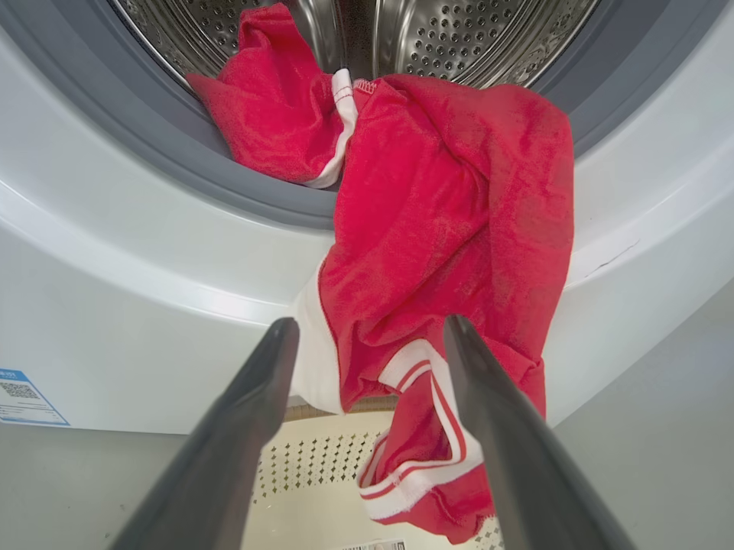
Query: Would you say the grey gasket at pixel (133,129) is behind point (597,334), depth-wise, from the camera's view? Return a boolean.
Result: false
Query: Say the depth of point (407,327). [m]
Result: 0.195 m
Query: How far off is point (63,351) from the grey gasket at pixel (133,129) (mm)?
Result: 190 mm
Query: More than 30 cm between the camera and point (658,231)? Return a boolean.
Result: false
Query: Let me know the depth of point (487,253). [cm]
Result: 18.3 cm
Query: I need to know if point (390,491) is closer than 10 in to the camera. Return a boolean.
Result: true
